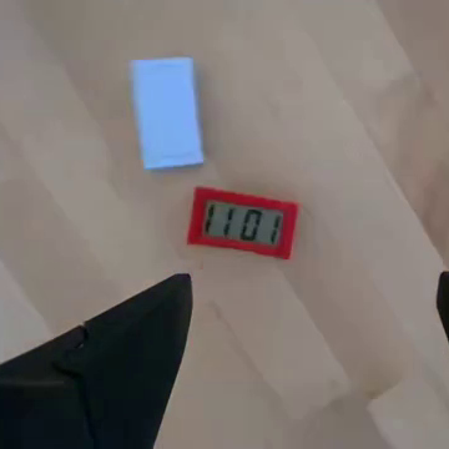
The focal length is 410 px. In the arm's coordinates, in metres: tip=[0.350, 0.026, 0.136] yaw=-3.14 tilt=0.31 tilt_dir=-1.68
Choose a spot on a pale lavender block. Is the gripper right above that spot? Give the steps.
Pale lavender block: pixel (165, 111)
Spot straight below the gripper: (290, 242)
Offset right in the image: about -0.074 m
Offset up in the image: about 0.076 m
Image right, in the arm's axes = (cos(yaw), sin(yaw)) = (cos(-3.14), sin(-3.14)) = (-1.000, -0.002)
Image up, in the arm's axes = (-sin(yaw), cos(yaw)) = (0.002, -1.000)
Move = offset right * image right + offset up * image up = -0.074 * (-1.000, -0.002) + 0.076 * (0.002, -1.000) = (0.074, -0.076) m
New position = tip + move = (0.350, 0.026) + (0.074, -0.076) = (0.424, -0.050) m
Distance to move = sqrt(0.074^2 + (-0.076)^2) = 0.106 m
Lined up (within 0.02 m)? 0.106 >= 0.02, so no
